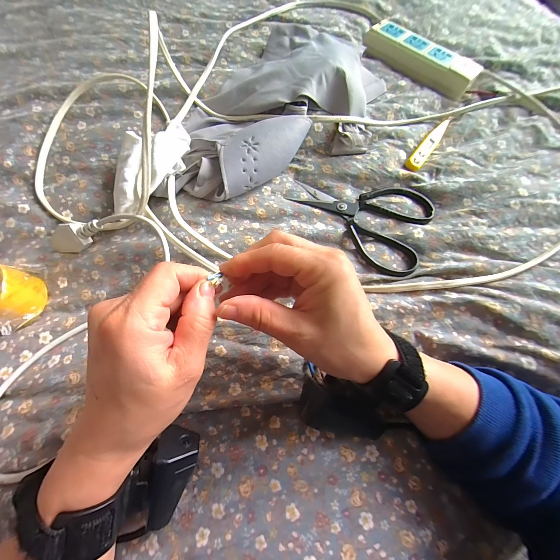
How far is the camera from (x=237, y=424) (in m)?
0.239

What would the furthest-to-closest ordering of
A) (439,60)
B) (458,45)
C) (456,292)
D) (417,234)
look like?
1. (458,45)
2. (439,60)
3. (417,234)
4. (456,292)

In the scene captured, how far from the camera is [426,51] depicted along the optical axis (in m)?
0.384

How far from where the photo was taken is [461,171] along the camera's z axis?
1.075ft

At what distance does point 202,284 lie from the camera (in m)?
0.170

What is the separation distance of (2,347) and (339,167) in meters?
0.428

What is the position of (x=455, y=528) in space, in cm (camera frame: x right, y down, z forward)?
(15.5, 21.9, 22.6)

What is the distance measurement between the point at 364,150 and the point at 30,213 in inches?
16.69

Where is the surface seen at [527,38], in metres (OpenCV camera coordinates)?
(0.404, -0.394, 0.418)

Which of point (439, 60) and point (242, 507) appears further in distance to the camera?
point (439, 60)

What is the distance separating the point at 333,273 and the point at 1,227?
0.398 metres

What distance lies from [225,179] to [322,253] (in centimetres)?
18.9

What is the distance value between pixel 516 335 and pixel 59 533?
14.78 inches

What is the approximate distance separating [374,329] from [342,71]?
344mm

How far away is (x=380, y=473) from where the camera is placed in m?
0.223

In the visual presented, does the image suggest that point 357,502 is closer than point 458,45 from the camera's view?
Yes

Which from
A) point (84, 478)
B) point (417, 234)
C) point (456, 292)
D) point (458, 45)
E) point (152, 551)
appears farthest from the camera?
point (458, 45)

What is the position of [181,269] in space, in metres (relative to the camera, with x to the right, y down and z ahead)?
(-0.063, -0.007, 0.164)

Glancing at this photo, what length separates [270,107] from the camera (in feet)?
1.109

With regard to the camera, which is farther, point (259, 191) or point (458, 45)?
point (458, 45)

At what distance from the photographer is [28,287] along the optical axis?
0.273 metres

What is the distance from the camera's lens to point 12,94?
36.1 cm

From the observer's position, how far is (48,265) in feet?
0.987
